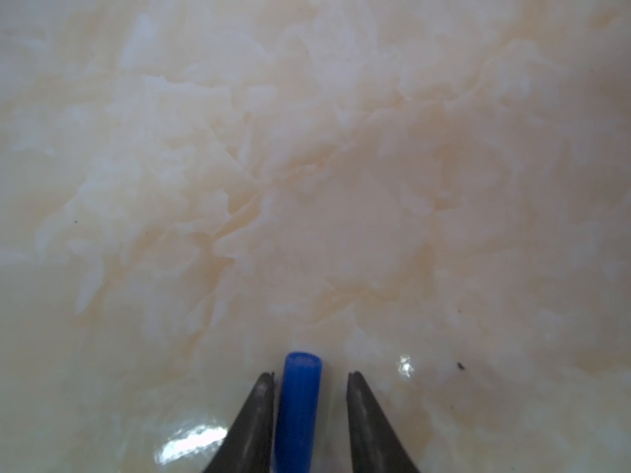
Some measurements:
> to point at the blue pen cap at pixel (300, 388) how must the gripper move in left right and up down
Shift 2 mm left and 3 mm up.
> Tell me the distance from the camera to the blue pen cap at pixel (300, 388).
It's roughly 91 mm from the lens.
